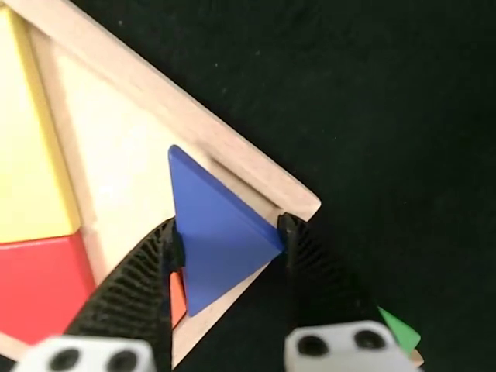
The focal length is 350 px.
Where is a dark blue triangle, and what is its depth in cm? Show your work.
Position in the image: (229, 242)
Opposite edges: (178, 231), (265, 220)
Apparent size = sqrt((265 - 178)**2 + (231 - 220)**2) = 88 px
Real size ~ 2.8 cm
Distance = focal length * real size / apparent size = 350 * 2.8 / 88 = 11.1 cm
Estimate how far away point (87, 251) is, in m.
0.128
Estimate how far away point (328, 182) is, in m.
0.126
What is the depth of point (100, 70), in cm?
10.4
